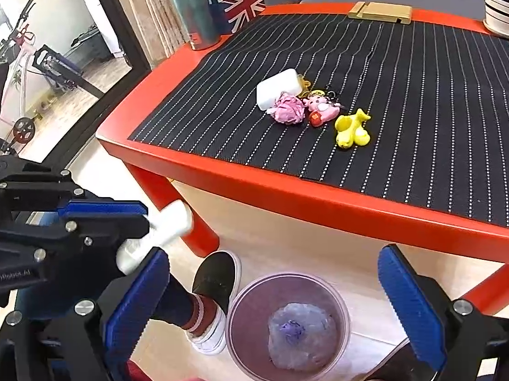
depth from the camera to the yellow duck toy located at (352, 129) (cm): 26.7
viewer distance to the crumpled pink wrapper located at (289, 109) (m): 0.293
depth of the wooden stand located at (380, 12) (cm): 46.0
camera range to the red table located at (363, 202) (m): 0.233
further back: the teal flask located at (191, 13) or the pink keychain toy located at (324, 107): teal flask
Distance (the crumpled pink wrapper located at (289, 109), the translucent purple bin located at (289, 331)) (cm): 49.2
